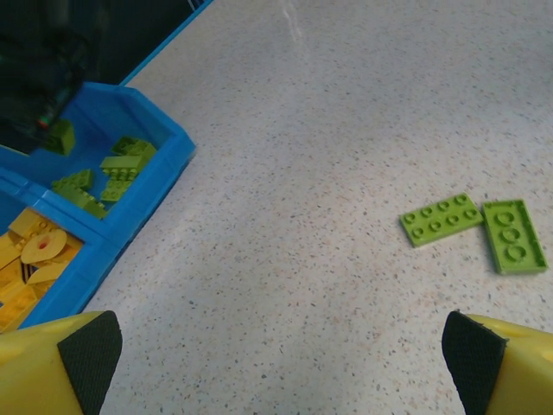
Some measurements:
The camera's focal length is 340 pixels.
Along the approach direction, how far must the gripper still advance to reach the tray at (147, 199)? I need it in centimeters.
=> 27.9 cm
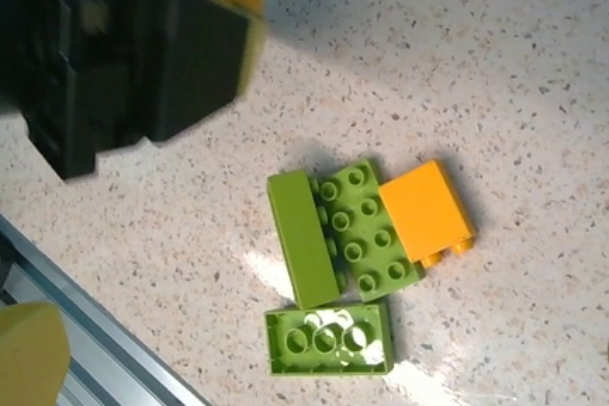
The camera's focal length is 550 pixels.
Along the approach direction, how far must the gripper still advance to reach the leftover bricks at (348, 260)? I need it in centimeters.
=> 14.2 cm
